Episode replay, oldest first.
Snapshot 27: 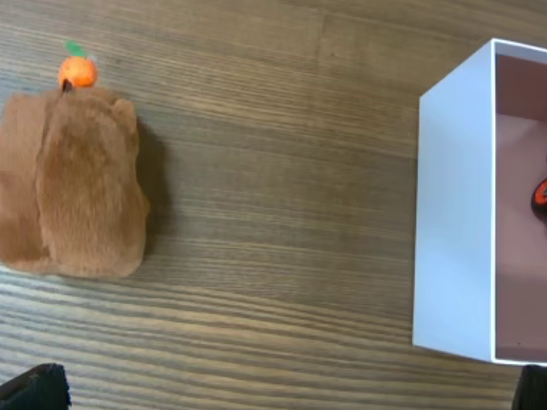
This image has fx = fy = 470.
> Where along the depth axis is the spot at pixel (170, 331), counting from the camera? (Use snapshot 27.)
11.9 in
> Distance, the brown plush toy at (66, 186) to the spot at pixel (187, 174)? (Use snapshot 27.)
4.2 in
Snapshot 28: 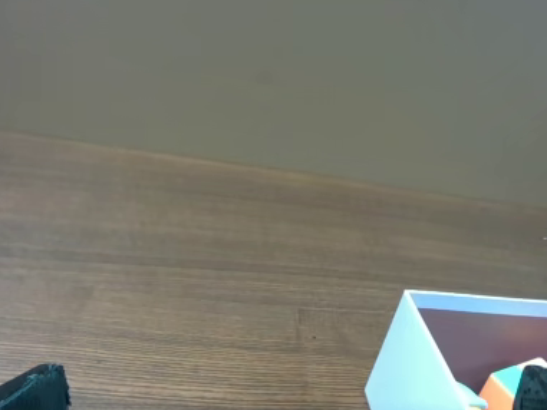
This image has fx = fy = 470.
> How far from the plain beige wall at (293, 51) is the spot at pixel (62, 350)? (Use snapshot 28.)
16.2 in
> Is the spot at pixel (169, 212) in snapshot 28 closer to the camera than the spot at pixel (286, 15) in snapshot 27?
Nope
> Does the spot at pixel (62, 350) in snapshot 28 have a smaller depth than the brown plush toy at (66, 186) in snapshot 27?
Nope
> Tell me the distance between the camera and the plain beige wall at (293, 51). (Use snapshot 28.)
22.1 in
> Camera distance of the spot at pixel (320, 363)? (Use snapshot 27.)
12.4 in
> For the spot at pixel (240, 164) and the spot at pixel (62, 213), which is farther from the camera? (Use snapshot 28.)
The spot at pixel (240, 164)
